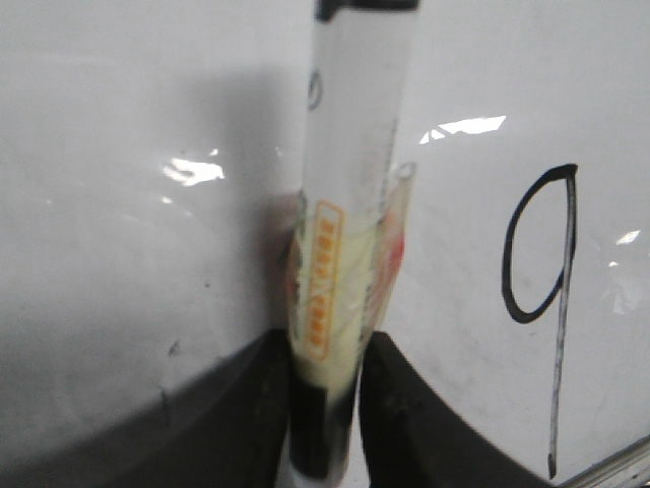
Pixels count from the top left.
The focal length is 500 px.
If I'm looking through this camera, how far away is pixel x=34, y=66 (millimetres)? around 91 mm
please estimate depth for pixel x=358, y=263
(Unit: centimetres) around 10.0 cm
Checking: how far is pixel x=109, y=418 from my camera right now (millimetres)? around 75 mm
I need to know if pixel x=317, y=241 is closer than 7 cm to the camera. no
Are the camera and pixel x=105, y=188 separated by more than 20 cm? no
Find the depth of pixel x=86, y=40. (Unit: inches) around 3.7 in
